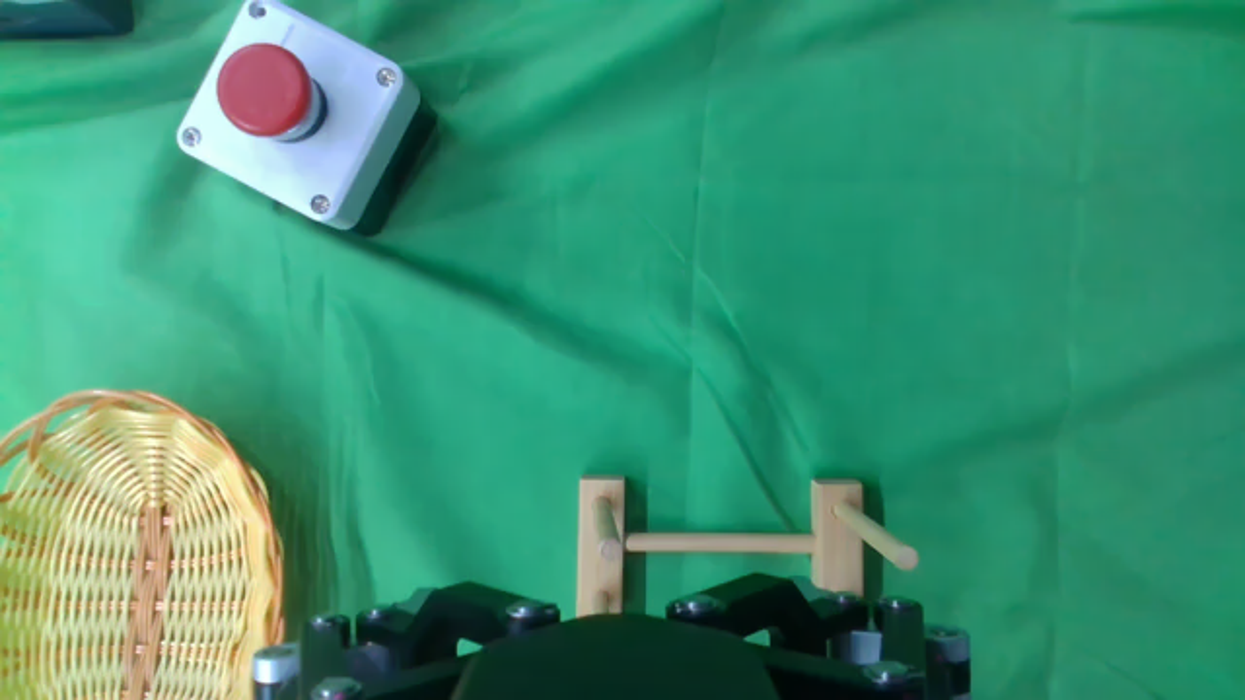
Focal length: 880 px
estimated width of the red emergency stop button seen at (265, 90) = 0.04 m.
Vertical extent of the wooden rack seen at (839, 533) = 0.05 m.
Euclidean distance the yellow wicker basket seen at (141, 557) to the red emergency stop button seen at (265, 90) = 0.23 m.
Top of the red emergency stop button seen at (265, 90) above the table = 0.10 m.
